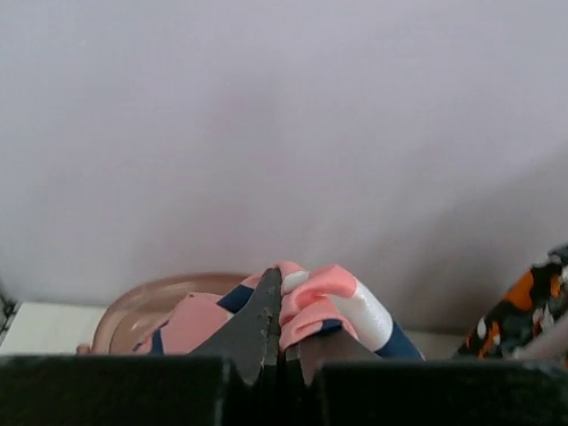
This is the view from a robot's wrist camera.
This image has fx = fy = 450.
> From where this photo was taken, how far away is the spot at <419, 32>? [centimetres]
41.5cm.
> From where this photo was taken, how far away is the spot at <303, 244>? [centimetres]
62.0cm.
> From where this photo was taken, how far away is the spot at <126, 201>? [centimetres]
56.5cm.
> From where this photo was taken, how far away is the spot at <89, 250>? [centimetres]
63.2cm.
